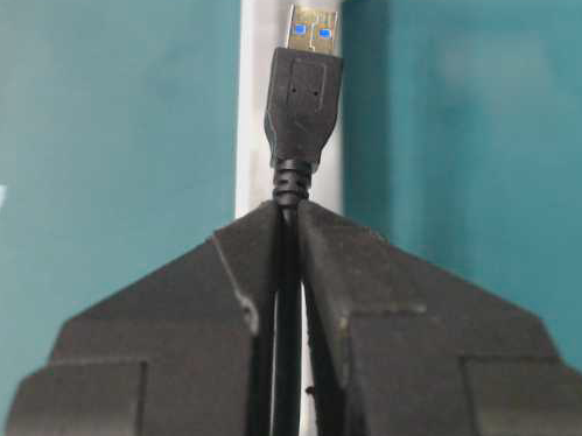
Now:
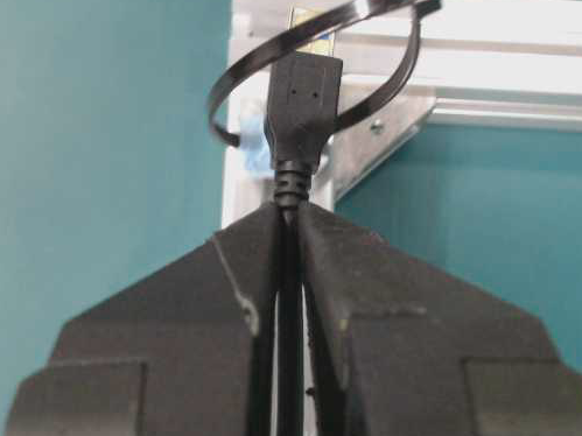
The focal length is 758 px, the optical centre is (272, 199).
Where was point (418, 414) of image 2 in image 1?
on the gripper
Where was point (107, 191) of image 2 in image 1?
[140, 5]
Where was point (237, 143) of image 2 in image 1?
out of view
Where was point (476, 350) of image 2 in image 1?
on the gripper
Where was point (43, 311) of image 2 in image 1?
[91, 100]
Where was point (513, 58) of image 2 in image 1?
out of view
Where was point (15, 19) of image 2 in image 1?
out of view
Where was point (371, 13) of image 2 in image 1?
out of view
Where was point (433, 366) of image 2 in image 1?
on the gripper
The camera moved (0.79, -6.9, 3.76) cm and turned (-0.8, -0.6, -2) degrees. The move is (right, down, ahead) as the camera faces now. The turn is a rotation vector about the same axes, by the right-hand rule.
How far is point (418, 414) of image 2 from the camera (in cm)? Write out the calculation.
Match in image 1: it moves with the camera, so can't triangulate
Depth ≈ 6.8 cm
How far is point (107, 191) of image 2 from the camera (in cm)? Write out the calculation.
Match in image 1: (140, 5)
Lens distortion: small
With the camera's turn undone = (140, 5) rotated by (0.8, 0.6, 2) degrees = (155, -10)
Disparity in y = -10 - 191 = -201 px
Pixels from centre = -10 - 199 = -209 px
Depth = (focal length * move down - pixels from centre * move ahead) / disparity = (758 * (-6.9) - (-209) * 3.76) / (-201) = (-5230.2 - (-785.84)) / (-201) = -4444.36 / (-201) = 22.1 cm
